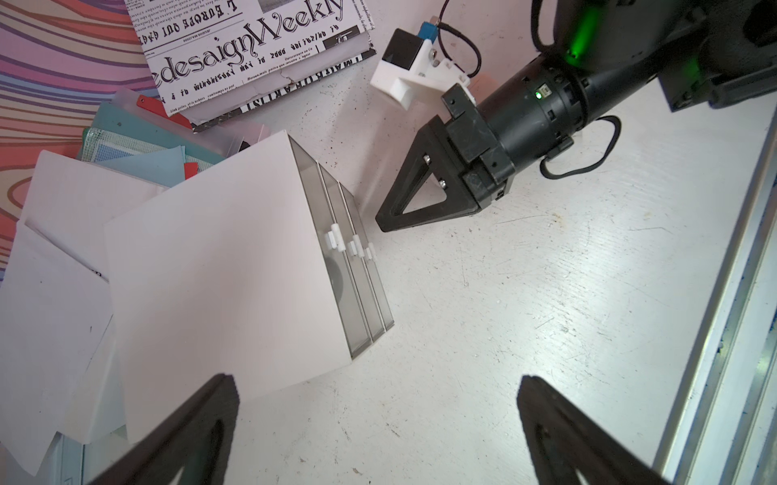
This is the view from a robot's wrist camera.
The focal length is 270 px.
(1) Left or right: which way must the jaws travel to line up with the newspaper located at [214, 44]?
[A] left [B] right
Solution: A
(2) vertical offset of the newspaper located at [214, 44] from the tool axis in the gripper's frame?
[A] up 13.3cm [B] down 13.3cm
Solution: A
(3) How far forward until the jaws are level with the newspaper located at [214, 44]?
[A] 66.0cm [B] 30.5cm
Solution: B
